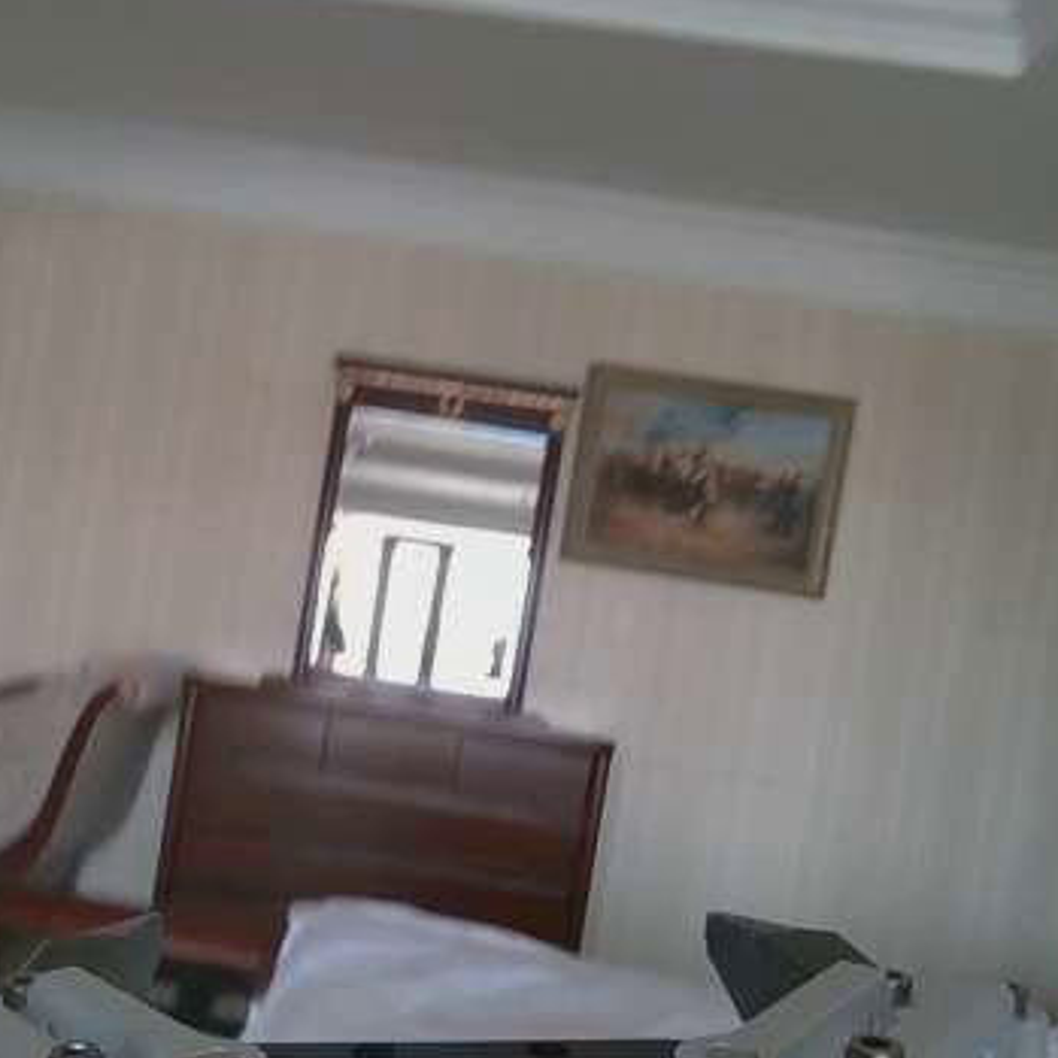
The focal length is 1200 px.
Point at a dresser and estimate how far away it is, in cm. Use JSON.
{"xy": [310, 792], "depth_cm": 314.6}
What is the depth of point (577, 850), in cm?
311.3
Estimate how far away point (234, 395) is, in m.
3.63
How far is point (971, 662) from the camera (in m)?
3.50
